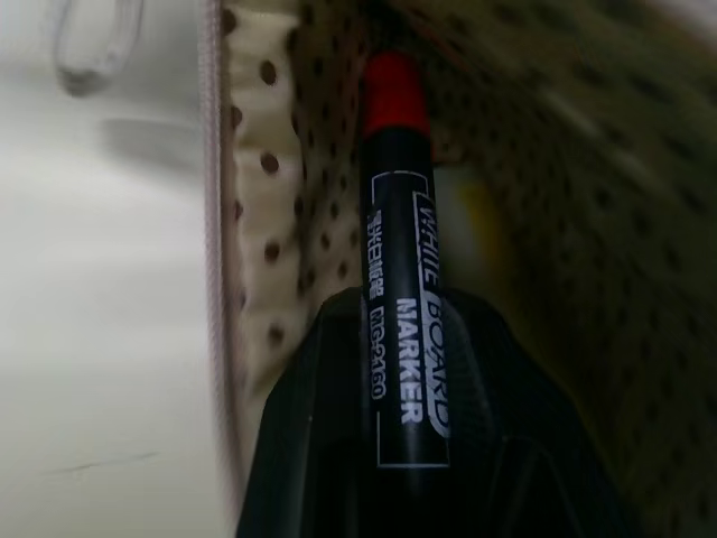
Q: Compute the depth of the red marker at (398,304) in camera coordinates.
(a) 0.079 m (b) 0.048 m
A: a
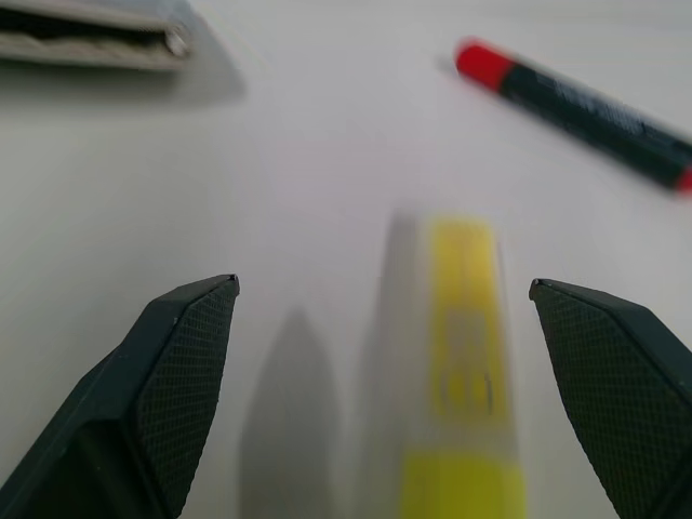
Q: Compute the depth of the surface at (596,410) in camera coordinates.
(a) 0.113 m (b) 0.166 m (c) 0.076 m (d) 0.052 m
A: c
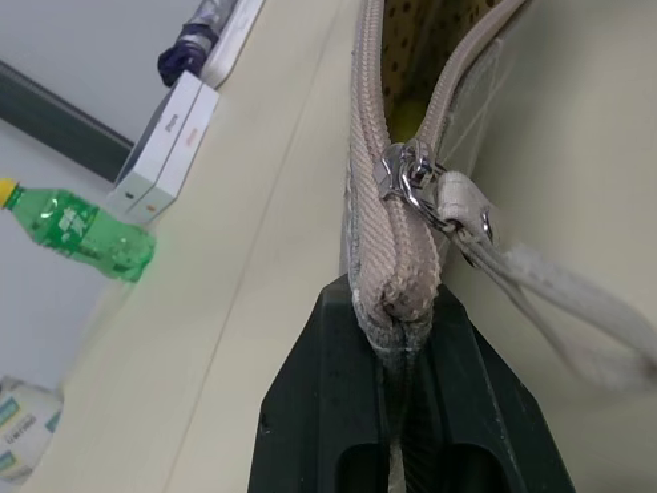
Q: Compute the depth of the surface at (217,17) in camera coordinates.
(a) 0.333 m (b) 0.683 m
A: b
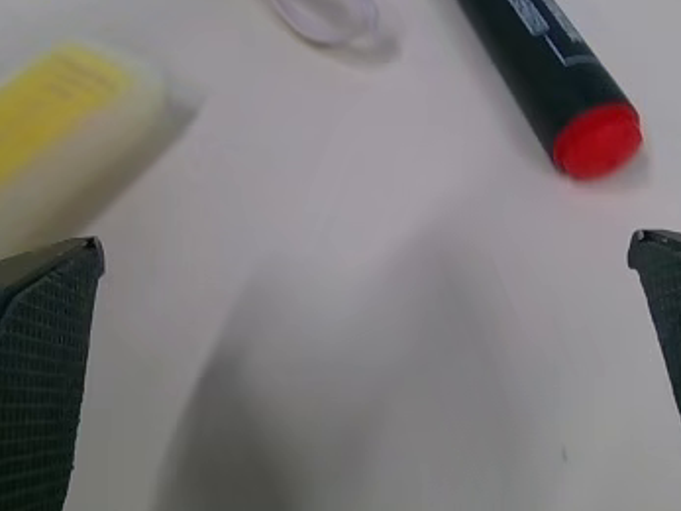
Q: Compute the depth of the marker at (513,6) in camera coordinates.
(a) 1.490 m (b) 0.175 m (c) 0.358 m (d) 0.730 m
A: b
